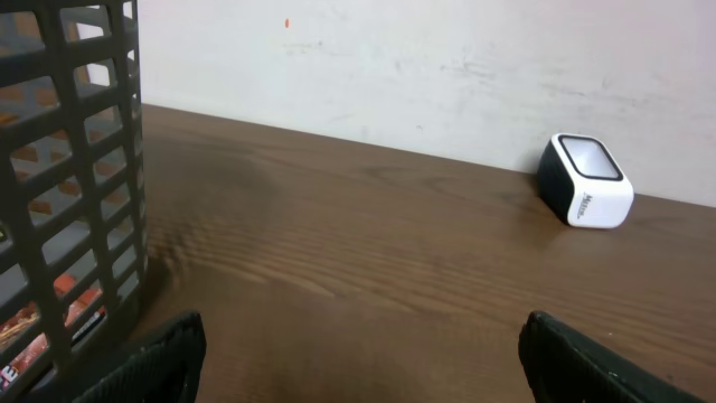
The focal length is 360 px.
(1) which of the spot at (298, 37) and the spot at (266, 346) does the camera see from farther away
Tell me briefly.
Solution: The spot at (298, 37), by depth.
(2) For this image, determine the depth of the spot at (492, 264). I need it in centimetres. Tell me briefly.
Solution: 39.1cm, roughly.
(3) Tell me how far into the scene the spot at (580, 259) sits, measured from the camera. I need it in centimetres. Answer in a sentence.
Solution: The spot at (580, 259) sits about 42.2cm away.
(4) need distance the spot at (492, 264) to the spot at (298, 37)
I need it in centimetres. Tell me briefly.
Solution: About 43.0cm, straight-line.
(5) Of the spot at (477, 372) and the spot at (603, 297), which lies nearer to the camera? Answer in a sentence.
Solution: The spot at (477, 372) sits closer.
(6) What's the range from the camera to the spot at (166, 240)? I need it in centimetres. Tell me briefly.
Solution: 35.5cm from the camera.
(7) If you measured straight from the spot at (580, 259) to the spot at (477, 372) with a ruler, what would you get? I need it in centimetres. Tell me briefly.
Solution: About 22.9cm.
